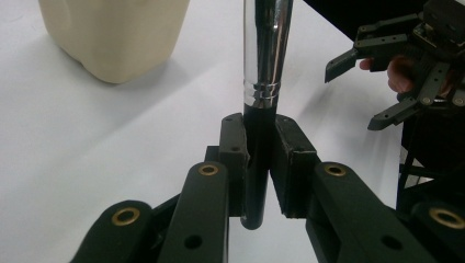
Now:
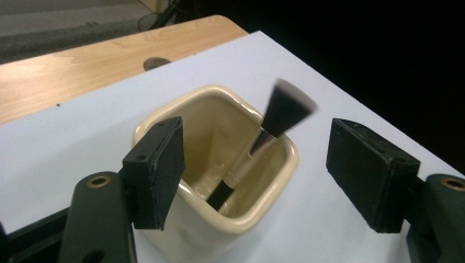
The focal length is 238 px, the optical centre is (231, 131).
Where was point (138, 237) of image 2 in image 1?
[60, 57]
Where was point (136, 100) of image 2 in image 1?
out of view
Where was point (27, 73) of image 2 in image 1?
out of view
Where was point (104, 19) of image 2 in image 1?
out of view
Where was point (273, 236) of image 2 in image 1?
[204, 80]
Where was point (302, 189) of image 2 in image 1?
[238, 53]
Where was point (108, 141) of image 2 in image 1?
out of view
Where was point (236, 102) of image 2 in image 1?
out of view
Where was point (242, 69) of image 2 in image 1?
out of view
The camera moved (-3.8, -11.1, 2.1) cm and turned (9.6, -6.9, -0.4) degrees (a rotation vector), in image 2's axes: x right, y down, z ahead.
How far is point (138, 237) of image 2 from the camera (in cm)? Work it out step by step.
Match in image 1: (60, 57)
Lens distortion: small
Corrected for the turn = (60, 57) rotated by (-9.6, 6.9, 0.4) degrees = (105, 102)
Parallax in y = 102 − 237 = -135 px
Pixels from centre = 102 − 131 = -29 px
Depth = (focal length × move down − pixels from centre × move ahead) ÷ parallax = (238 × (-11.1) − (-29) × 2.1) ÷ (-135) = (-2641.8 − (-60.9)) ÷ (-135) = -2580.9 ÷ (-135) = 19.1 cm
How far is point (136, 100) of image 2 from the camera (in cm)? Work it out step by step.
Match in image 1: out of view, so can't triangulate
Estimated depth ≈ 27.5 cm
